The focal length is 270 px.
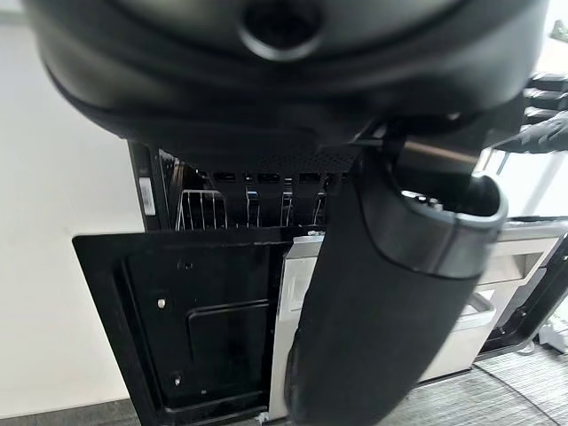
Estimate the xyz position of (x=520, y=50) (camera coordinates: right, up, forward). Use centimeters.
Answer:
(3.9, 3.1, 4.7)

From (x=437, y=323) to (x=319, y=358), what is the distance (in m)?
0.04

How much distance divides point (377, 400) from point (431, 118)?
7.6 cm

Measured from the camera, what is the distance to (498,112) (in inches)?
2.18

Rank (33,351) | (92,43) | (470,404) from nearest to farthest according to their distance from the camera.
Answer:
(92,43), (33,351), (470,404)

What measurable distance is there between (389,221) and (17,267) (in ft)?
1.98

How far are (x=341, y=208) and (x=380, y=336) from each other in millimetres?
34

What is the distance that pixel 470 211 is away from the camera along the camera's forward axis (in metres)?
0.06

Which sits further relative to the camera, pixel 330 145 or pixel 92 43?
pixel 330 145

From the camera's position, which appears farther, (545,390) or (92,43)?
(545,390)

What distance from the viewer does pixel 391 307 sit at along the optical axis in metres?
0.06

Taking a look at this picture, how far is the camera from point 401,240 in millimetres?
58

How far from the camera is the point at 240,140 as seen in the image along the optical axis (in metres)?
0.06

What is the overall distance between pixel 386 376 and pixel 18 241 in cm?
56.5

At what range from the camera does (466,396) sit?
2.508ft

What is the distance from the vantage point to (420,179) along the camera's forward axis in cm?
6.4

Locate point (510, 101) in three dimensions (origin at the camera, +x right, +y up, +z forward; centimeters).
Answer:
(4.3, 2.5, 5.4)

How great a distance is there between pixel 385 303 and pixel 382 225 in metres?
0.02

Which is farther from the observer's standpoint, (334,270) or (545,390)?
(545,390)

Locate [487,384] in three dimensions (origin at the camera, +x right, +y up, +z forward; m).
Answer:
(0.564, -0.471, 0.797)

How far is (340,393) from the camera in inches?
3.24

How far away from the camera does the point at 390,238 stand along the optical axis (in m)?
0.06

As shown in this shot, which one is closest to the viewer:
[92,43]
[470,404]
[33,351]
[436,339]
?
[92,43]
